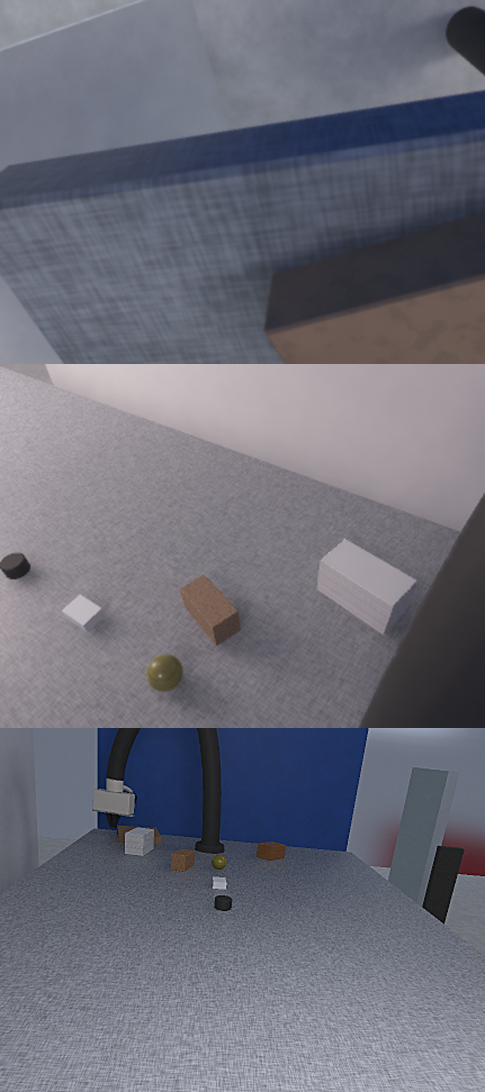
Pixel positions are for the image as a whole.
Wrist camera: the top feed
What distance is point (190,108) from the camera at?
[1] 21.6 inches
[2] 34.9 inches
[2] 34.9 inches
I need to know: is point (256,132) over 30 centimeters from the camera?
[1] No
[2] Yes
[1] No
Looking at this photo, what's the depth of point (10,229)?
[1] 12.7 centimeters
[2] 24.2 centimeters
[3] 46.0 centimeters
[1] 12.7 centimeters
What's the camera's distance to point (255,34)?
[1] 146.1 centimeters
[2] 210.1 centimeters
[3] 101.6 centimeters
[3] 101.6 centimeters
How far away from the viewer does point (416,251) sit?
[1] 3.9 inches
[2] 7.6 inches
[1] 3.9 inches
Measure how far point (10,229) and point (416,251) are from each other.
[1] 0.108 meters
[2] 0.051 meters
[1] 0.108 meters
